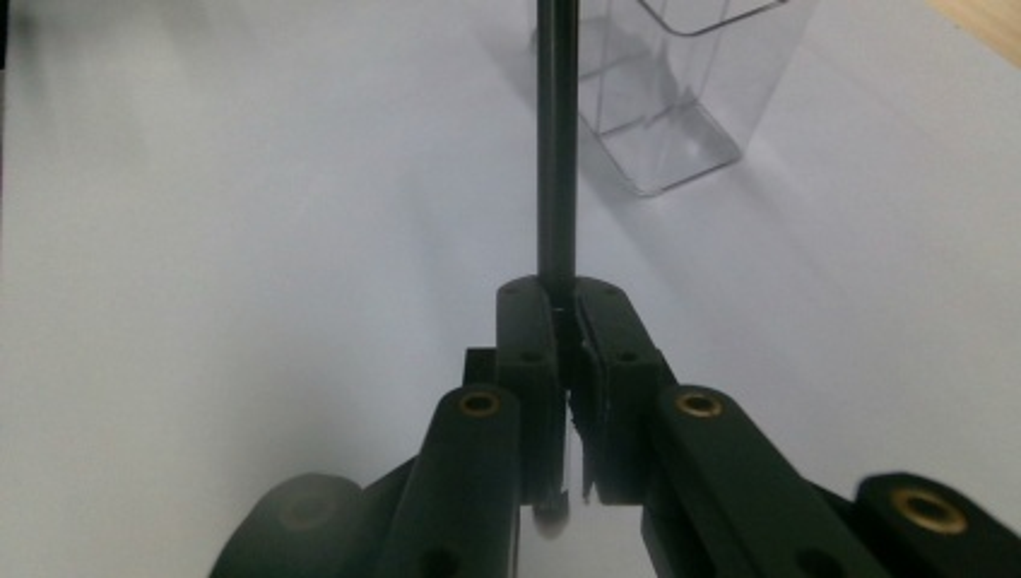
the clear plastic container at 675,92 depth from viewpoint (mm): 189
